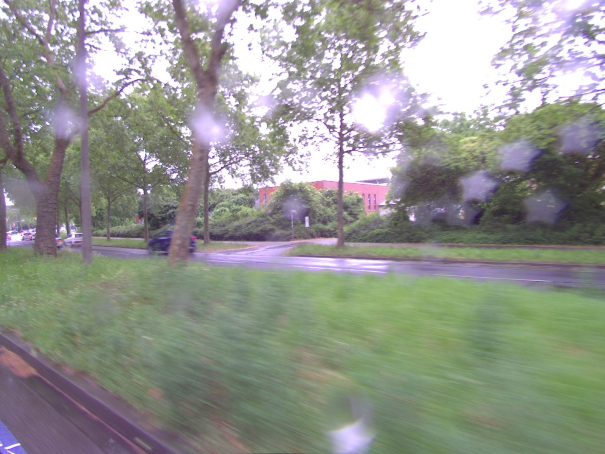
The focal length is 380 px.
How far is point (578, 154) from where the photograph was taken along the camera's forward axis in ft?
75.3

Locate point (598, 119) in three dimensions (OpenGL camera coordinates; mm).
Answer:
(13060, 4607, -17445)

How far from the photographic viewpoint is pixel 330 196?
40793 millimetres

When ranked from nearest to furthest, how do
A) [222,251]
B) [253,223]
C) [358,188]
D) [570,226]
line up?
[570,226]
[222,251]
[253,223]
[358,188]

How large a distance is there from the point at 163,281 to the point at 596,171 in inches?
1094

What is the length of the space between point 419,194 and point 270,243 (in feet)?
39.9

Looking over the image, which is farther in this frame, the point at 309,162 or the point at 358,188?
the point at 358,188

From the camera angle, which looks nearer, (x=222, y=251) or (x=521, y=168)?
(x=521, y=168)

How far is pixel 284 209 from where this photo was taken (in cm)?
3492

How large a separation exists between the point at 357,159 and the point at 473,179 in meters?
7.70

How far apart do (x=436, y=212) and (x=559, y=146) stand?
443 inches

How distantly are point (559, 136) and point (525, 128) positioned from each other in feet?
14.1

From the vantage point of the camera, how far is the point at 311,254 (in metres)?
20.5

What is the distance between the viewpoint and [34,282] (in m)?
8.18

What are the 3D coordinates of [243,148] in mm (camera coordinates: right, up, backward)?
(-3894, 5022, -24663)

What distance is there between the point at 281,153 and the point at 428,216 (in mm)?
12752

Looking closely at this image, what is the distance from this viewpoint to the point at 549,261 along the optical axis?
46.2 feet

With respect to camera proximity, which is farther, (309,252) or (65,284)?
(309,252)

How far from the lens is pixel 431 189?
26475mm

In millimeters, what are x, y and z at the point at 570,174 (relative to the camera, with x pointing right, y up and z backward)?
(12925, 2445, -19018)

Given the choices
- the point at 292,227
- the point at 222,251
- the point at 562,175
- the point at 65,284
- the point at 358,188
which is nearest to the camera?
the point at 65,284

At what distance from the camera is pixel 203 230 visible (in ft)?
133

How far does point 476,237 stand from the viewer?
22.4 meters
